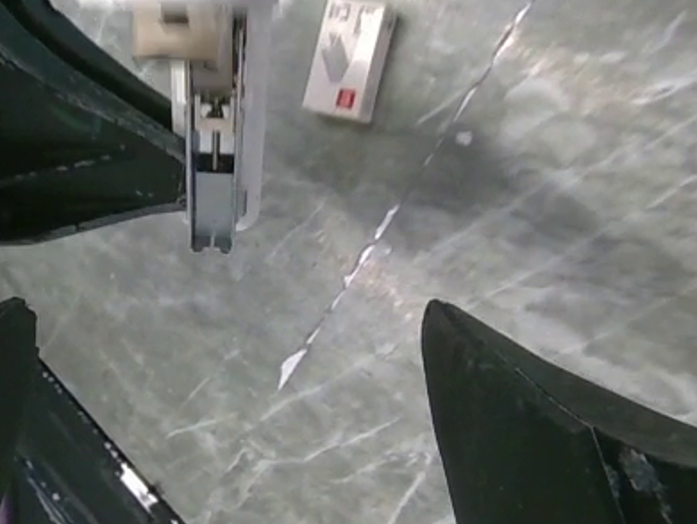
On which side, left or right, of the fingers is the box seen at (356, 31)?
My answer: right.
